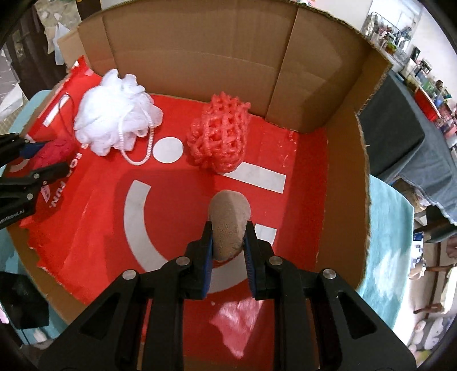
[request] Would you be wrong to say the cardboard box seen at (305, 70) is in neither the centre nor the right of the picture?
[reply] yes
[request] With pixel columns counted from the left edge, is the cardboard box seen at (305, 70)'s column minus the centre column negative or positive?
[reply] positive
